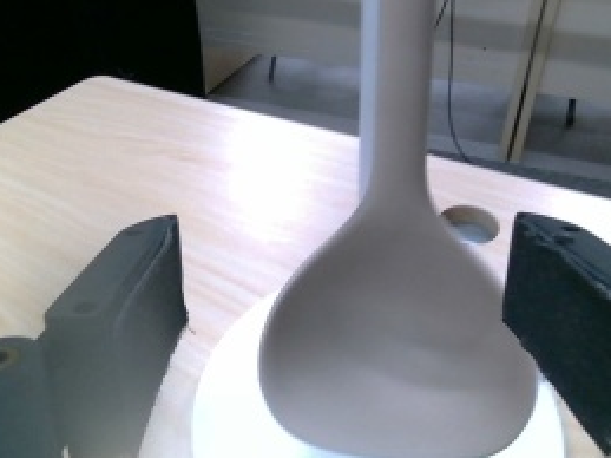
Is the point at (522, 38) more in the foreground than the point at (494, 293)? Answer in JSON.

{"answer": false}

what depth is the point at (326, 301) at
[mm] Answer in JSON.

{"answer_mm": 170}

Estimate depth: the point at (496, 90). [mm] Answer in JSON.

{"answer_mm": 1743}

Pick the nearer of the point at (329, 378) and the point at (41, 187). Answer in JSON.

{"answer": "point at (329, 378)"}

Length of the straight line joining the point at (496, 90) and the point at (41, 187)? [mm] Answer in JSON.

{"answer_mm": 1596}

